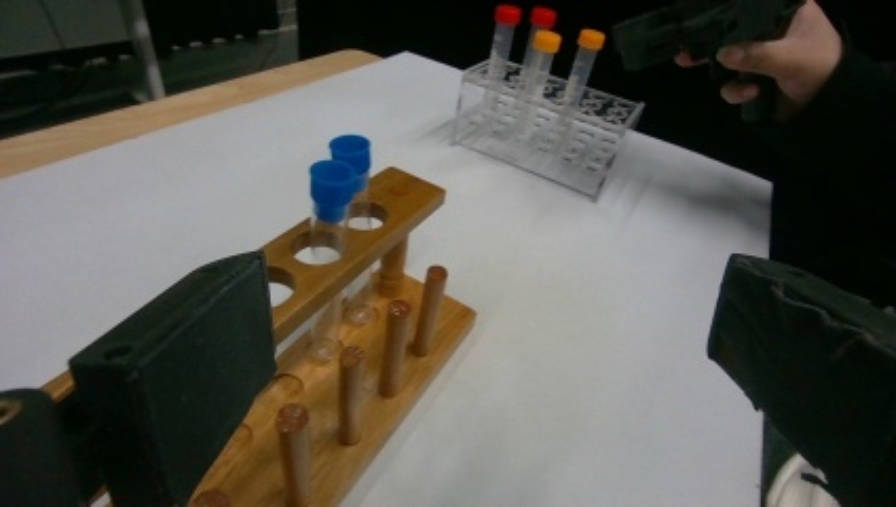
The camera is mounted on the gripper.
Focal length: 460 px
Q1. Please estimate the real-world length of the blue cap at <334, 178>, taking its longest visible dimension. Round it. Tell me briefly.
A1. 2cm or so.

